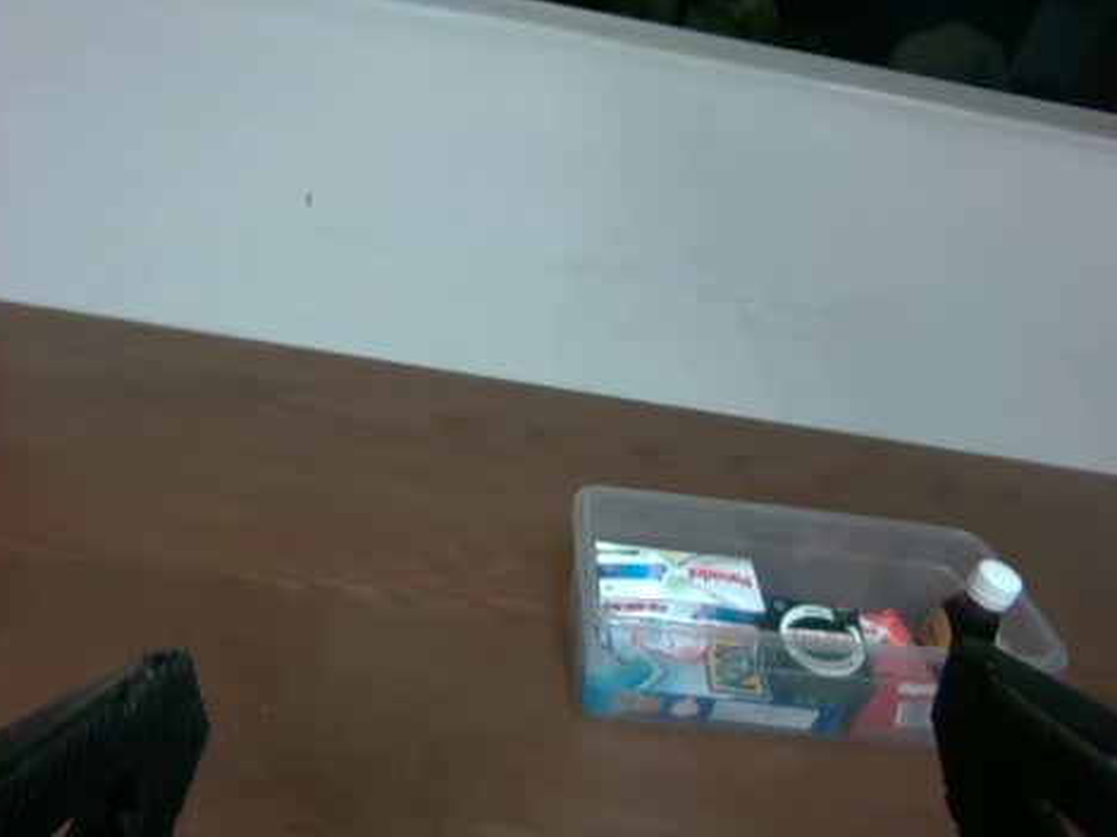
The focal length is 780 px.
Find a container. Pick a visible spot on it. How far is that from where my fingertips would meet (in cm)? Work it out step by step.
Where the fingertips would meet: at (541, 683), depth ≈ 9.5 cm
Container: at (865, 566), depth ≈ 59.4 cm
Forward = object depth - fingertip depth = 59.4 - 9.5 = 49.9 cm
Right of the fingertips ≈ 24.4 cm
Down from the fingertips ≈ 8.7 cm
Distance = sqrt(forward^2 + right^2 + down^2) = sqrt(49.9^2 + 24.4^2 + 8.7^2) = 56.2 cm
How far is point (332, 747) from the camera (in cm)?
45.3
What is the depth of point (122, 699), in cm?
8.3
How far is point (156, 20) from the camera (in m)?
0.67
